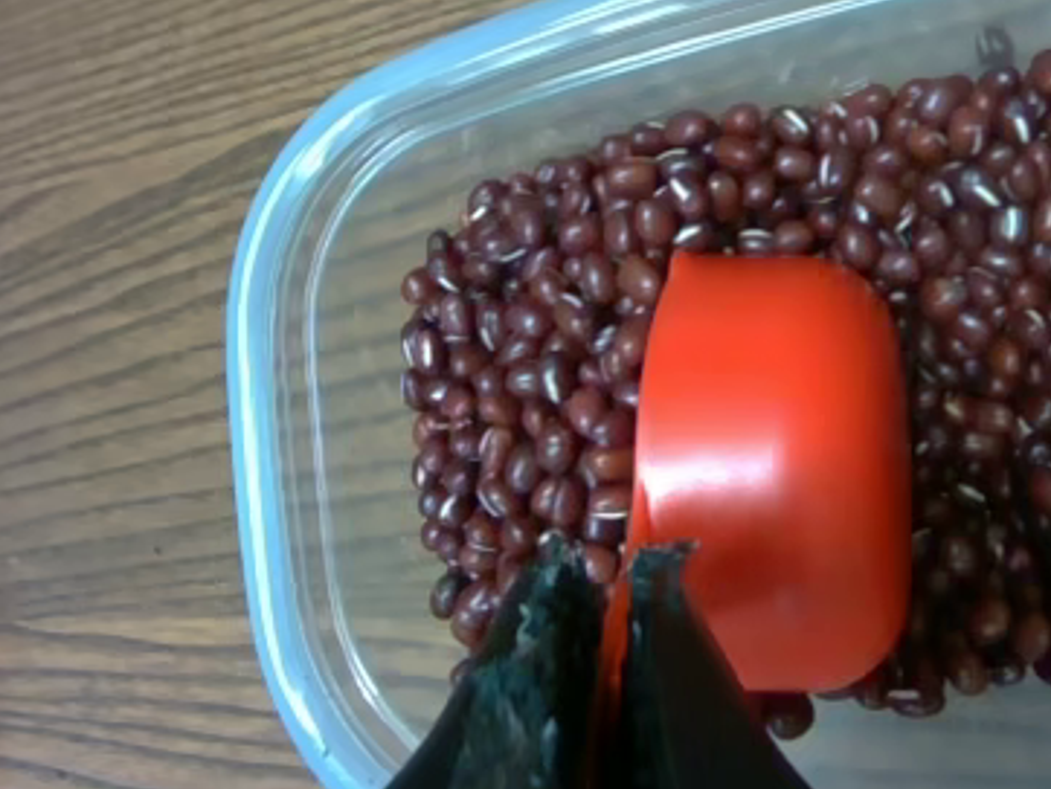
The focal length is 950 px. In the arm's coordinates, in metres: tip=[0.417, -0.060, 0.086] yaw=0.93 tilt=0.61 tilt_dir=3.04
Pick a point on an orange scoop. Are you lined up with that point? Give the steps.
Orange scoop: at (770, 468)
Where the gripper would land if it went straight down: (687, 563)
Gap right in the picture ~ 0.010 m
Gap up in the picture ~ 0.011 m
Picture right, in the arm's axes = (cos(yaw), sin(yaw)) = (cos(0.93), sin(0.93)) = (0.598, 0.802)
Picture up, in the arm's axes = (-sin(yaw), cos(yaw)) = (-0.802, 0.598)
Move = gap right * picture right + gap up * picture up = 0.010 * (0.598, 0.802) + 0.011 * (-0.802, 0.598) = (-0.003, 0.015) m
Goal = tip + move = (0.417, -0.060) + (-0.003, 0.015) = (0.414, -0.045) m
Length of the move = sqrt((-0.003)**2 + 0.015**2) = 0.015 m
Lined up (within 0.02 m)? 0.015 < 0.02, so yes
